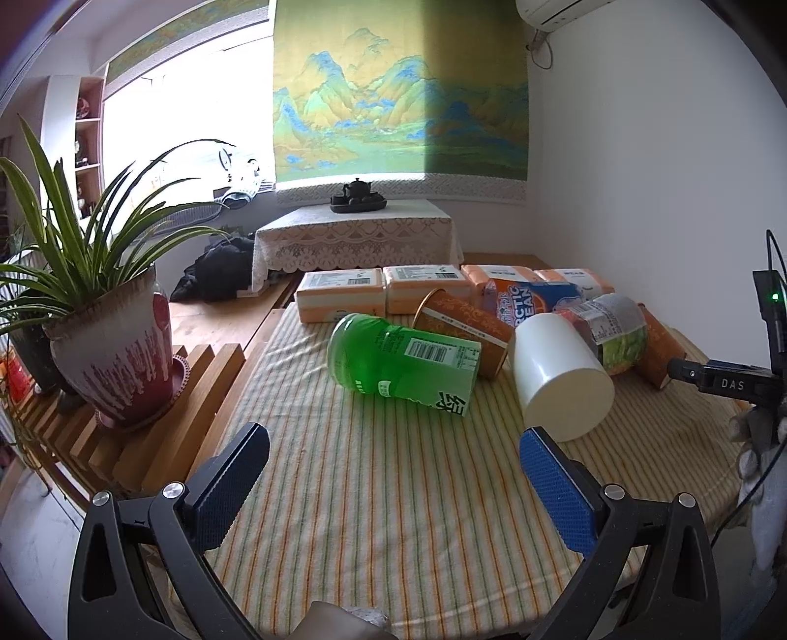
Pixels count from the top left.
Q1. Suppose a robot drags the white cup a little to the left. Relative to the image, is that toward the centre or away from the centre?
A1. Toward the centre.

Q2. A curtain drawn across the picture starting from the right side would cover which first, the white cup or the green bottle at pixel <404, 360>?
A2. The white cup.

